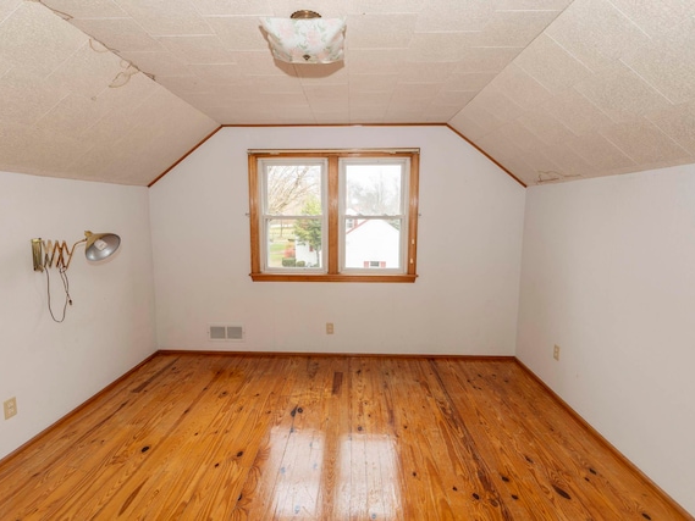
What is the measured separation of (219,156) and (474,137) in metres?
2.48

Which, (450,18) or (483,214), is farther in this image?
(483,214)

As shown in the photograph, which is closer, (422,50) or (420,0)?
(420,0)

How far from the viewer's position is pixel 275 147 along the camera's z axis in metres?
3.53

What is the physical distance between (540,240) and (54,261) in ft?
12.8

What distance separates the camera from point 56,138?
7.09 ft

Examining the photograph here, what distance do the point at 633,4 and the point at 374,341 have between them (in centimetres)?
315

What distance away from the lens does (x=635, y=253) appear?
2.12 meters

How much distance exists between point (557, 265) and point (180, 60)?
3103 mm

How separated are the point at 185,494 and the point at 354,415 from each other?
4.01 ft

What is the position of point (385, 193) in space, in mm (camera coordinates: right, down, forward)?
(393, -694, 3650)

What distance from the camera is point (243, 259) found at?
3.67m

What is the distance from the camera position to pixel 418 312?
145 inches

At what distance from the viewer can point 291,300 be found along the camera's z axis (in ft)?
12.2

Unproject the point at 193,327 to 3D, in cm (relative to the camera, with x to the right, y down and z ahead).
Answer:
(-165, 72, 380)

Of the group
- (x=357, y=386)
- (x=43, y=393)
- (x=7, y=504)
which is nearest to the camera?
(x=7, y=504)

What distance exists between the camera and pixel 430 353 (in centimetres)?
375

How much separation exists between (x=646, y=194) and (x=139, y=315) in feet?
13.7

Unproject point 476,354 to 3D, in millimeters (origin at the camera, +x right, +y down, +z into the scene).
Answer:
(1376, 1000, 3743)

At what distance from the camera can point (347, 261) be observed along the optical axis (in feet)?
12.3

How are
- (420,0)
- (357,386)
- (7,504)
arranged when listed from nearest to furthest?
(420,0) < (7,504) < (357,386)

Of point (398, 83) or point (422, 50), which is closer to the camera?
point (422, 50)

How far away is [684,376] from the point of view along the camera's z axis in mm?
1797
